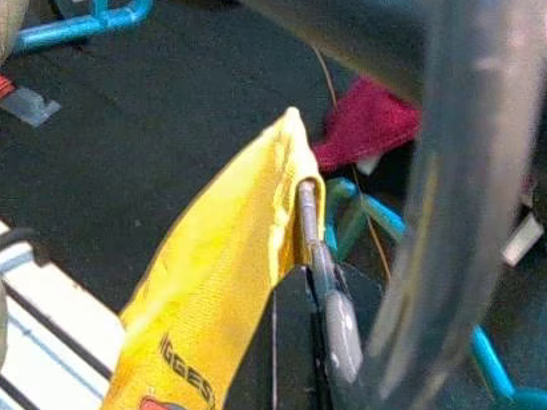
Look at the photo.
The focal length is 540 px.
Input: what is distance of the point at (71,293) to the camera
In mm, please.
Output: 1027 mm
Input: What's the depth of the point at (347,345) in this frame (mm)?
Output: 72 mm
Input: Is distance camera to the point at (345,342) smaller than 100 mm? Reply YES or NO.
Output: YES
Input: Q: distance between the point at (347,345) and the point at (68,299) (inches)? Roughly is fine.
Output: 41 in
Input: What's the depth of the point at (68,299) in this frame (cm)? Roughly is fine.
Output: 102 cm
